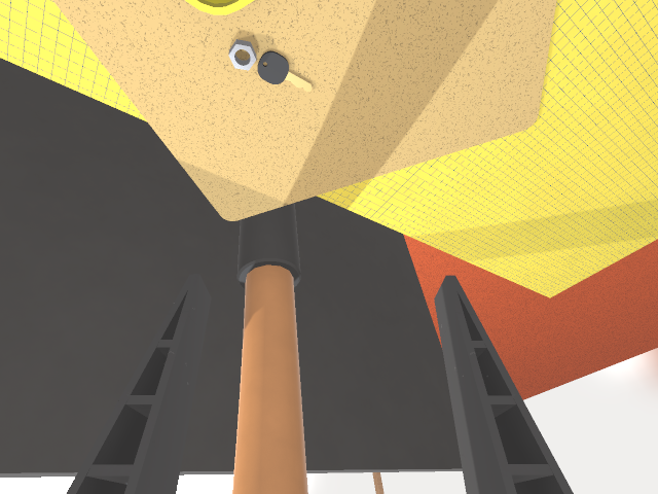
### If I drew a straight line from the nut at (239, 62) to the key at (279, 71), how long would it be, in millimeters? Roughly is fine. Leave out the unit.
34

### What's the camera-distance offset of the spot at (108, 210) beyond the key at (279, 71), in millimeters? Roughly is fine. Leave out the unit.
272

### What's the depth to the spot at (610, 159), in millimeters? Roughly is fine. Leave out the unit.
452

### Camera distance of the nut at (239, 62), in millimeters? Roughly is fine. Leave out the unit.
306

### I want to know how far the spot at (55, 267) is from the camera. Report lengths in millimeters. Roughly is fine. Leave out the unit.
493

### How far does the camera sit from the spot at (466, 129), in millimeters? Roughly is fine. Leave out the unit.
391

### Give me the direct distance from the spot at (610, 159) to the spot at (466, 129). Report lengths in millimeters. Roughly is fine. Leave out the unit.
210

### The spot at (108, 210) to the spot at (171, 61), how far, in millimeters? Roughly is fine. Leave out the unit.
376

